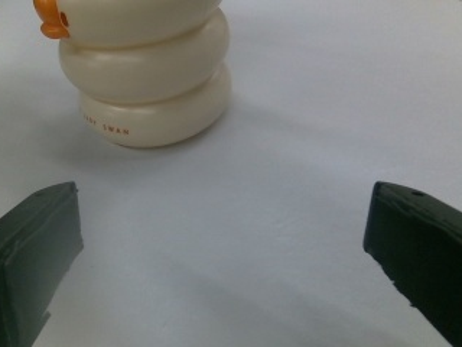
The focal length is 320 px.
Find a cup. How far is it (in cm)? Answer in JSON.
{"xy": [145, 71], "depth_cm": 15.5}
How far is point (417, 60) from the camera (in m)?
0.23
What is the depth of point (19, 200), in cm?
17.9
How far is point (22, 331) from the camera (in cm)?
6.5
